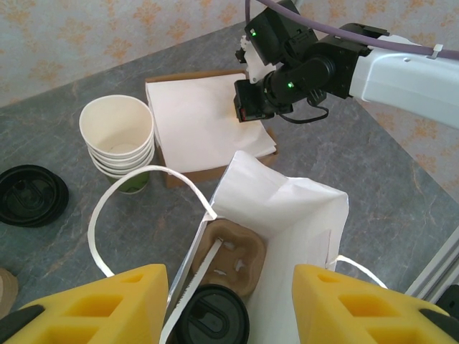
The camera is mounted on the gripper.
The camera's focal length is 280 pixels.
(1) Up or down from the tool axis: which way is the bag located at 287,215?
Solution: To aim directly at the bag located at 287,215, the end effector must shift, in its own frame, down.
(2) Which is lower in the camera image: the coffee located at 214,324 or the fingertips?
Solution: In the camera image, the coffee located at 214,324 appears lower than the fingertips.
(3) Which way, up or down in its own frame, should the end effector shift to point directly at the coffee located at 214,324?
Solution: To aim directly at the coffee located at 214,324, the end effector must shift, in its own frame, down.
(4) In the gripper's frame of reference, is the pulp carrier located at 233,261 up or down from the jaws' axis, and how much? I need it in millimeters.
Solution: The gripper should go 264 millimeters down.
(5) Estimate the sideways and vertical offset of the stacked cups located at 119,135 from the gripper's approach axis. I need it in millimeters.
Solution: Move the gripper 162 millimeters to the left and 59 millimeters down.
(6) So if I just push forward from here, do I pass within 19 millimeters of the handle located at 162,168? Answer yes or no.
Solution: No
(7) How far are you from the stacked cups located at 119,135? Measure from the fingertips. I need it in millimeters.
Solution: About 366 millimeters.
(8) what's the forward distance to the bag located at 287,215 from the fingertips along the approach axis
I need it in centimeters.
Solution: It's 21.5 centimeters.
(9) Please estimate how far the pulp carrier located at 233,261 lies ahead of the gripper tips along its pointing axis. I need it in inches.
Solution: 11.3 inches more.
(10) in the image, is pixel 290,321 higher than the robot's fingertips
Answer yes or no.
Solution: No.
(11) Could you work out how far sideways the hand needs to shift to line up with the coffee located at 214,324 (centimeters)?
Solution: My estimate is 1.7 centimeters to the left.
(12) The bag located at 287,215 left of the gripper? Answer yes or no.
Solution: No
